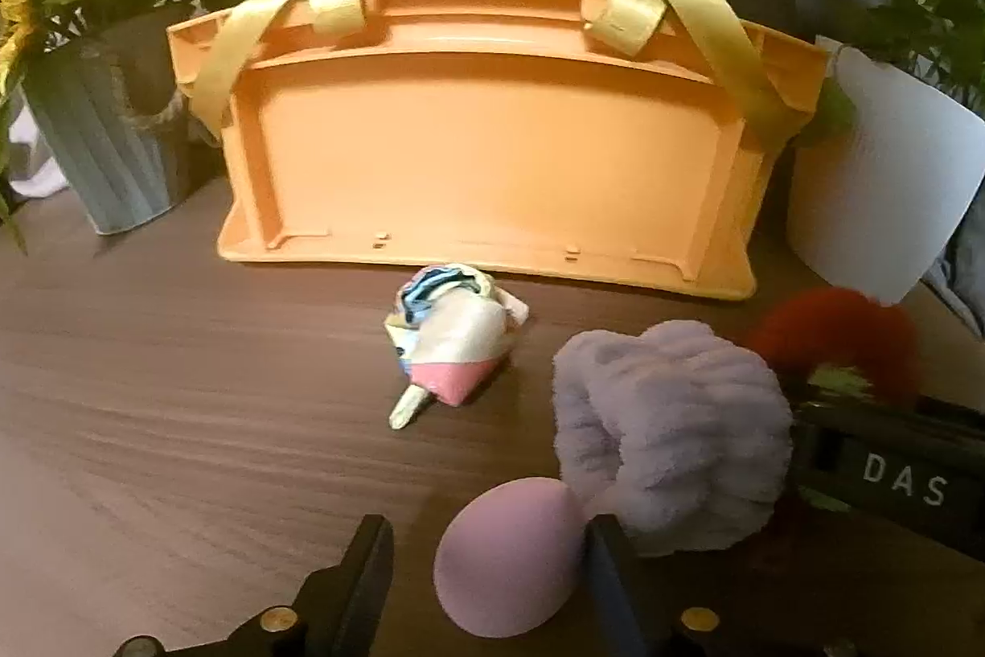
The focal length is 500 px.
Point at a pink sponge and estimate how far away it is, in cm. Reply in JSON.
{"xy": [509, 556], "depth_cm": 11.1}
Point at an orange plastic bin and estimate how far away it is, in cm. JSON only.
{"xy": [469, 127], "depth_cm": 18.6}
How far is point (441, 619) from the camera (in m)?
0.13
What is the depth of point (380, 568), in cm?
10.5
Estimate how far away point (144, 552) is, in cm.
13.8
